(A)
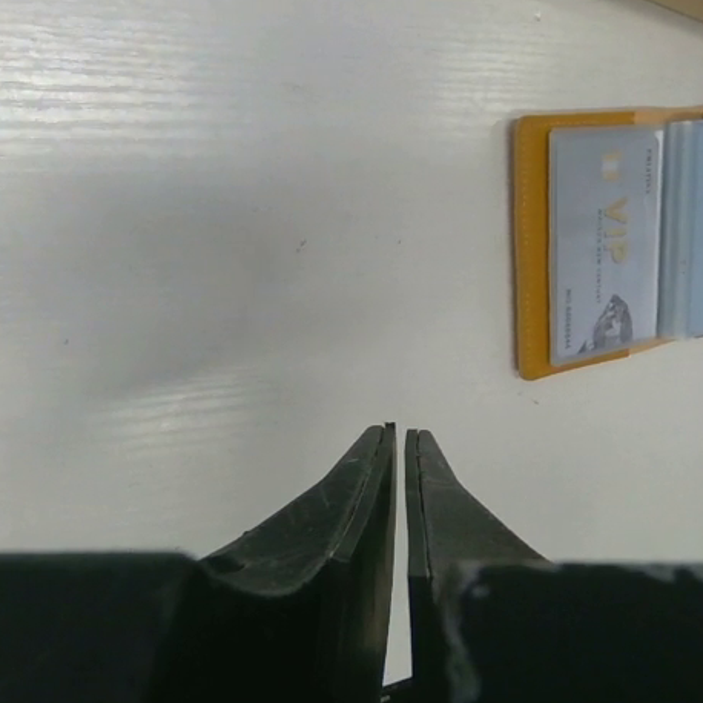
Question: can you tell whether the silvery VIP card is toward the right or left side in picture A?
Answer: right

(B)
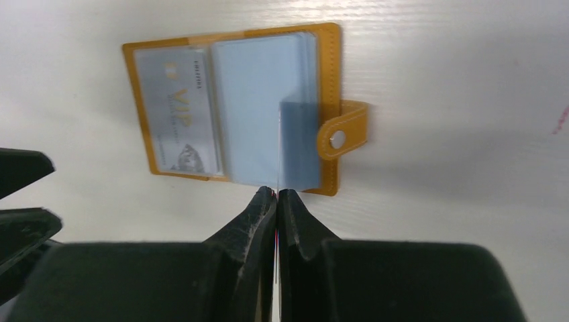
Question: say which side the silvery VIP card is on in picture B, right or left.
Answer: left

